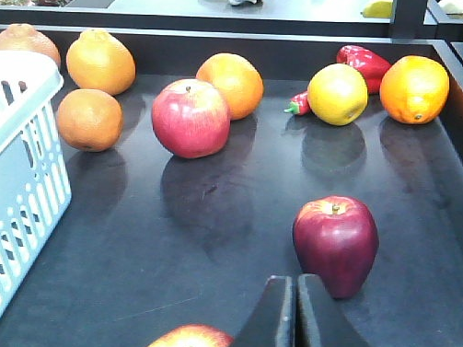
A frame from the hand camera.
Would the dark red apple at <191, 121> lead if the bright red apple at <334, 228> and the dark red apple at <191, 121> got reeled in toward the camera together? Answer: No.
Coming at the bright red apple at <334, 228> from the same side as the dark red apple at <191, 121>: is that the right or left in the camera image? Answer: Left.
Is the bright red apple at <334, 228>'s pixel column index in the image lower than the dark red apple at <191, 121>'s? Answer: No.
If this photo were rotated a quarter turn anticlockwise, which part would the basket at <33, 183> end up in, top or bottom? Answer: Bottom.
